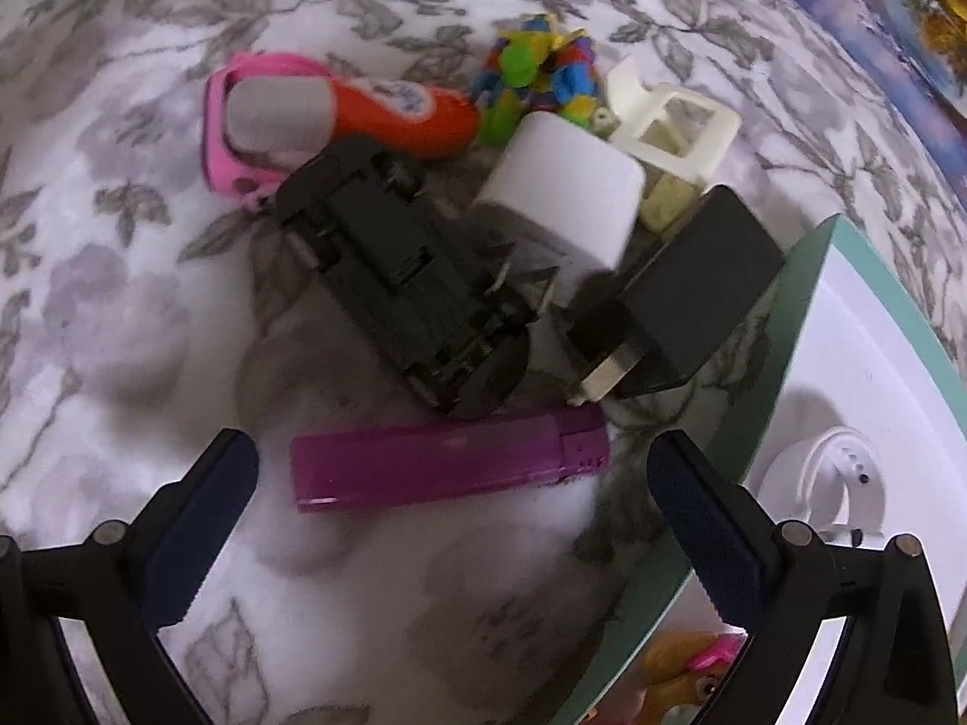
1. Tell me how wide the white charger at (560, 196) is. (Unit: cm)
3.9 centimeters
2. How wide does the black toy car at (416, 285) measure, in cm?
3.2 centimeters
3. From end to end, how long is the black toy car at (416, 285), in cm?
7.4 centimeters
4. I'm wondering how far the white charger at (560, 196) is from the purple lighter at (399, 465). (Unit: cm)
7.6 centimeters
